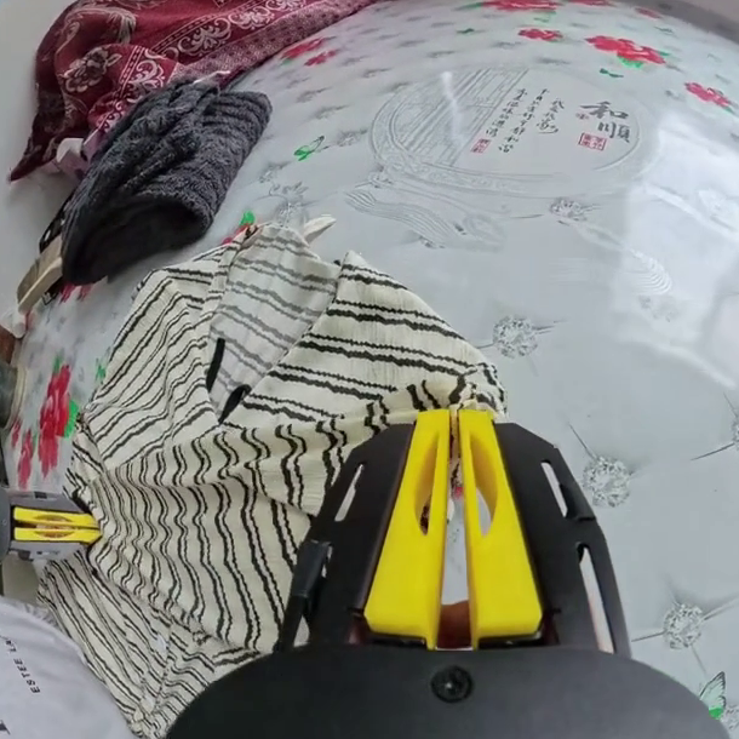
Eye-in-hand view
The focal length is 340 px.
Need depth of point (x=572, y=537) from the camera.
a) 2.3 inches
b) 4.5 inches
a)
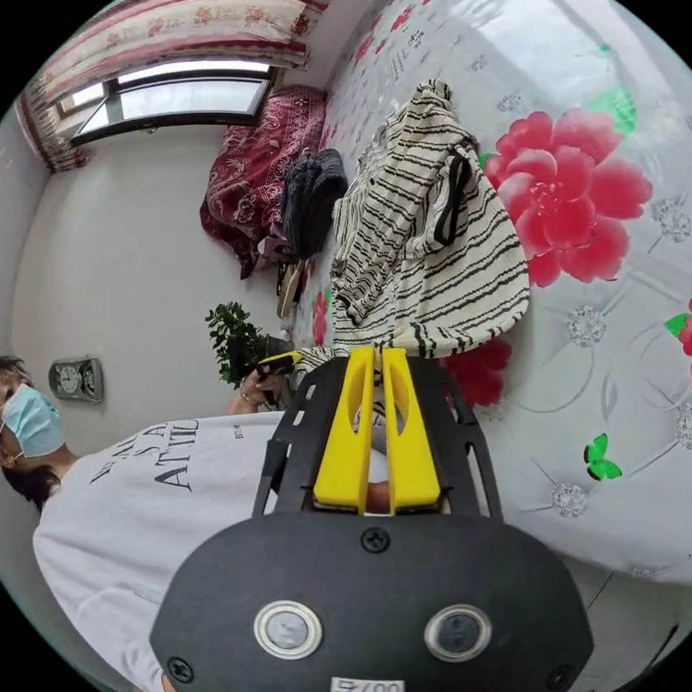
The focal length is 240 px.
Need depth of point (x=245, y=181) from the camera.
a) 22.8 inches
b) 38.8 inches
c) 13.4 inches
b)
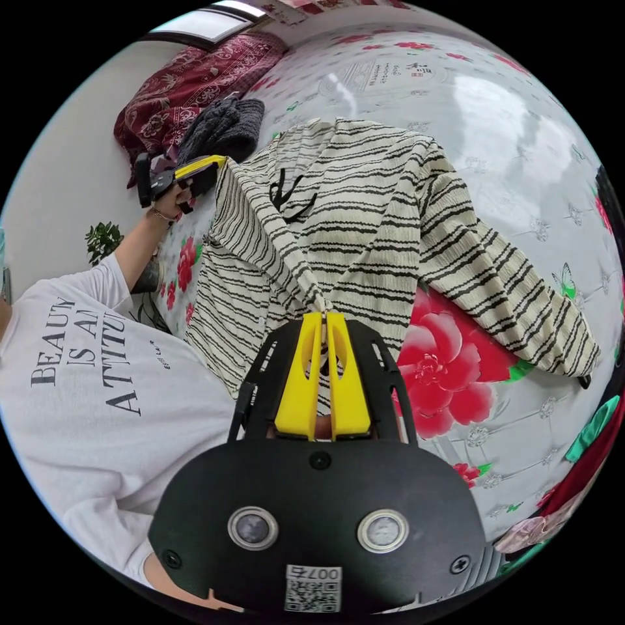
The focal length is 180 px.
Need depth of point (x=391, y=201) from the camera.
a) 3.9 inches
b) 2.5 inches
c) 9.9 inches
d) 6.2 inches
d)
